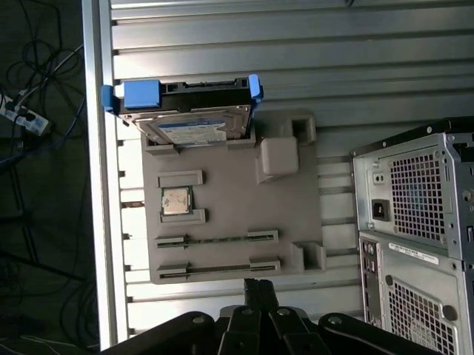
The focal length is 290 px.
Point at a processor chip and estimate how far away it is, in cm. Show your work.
Pixel: (175, 199)
Edge pixels: (161, 201), (190, 201)
Apparent size = 190 - 161 = 29 px
Real size ≈ 3.5 cm
Distance from the camera = focal length × real size / apparent size = 290 × 3.5 / 29 = 35.0 cm
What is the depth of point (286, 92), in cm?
38.0
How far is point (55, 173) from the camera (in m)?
1.187
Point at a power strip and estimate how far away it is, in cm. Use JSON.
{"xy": [35, 123], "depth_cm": 116.8}
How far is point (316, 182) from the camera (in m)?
0.369
